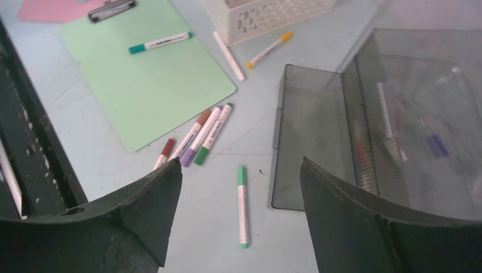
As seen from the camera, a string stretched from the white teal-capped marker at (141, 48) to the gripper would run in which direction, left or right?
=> right
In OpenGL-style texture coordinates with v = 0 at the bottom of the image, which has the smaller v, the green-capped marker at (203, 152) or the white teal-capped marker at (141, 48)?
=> the green-capped marker
